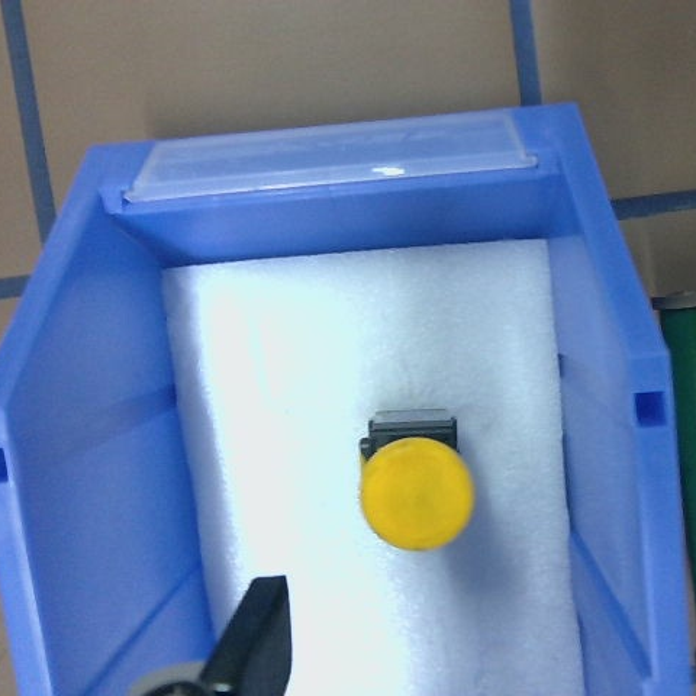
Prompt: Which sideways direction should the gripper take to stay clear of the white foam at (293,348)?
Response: Right.

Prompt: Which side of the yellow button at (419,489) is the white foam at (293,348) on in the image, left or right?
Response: Left.

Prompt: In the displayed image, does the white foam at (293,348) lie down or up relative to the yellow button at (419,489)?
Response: Up.

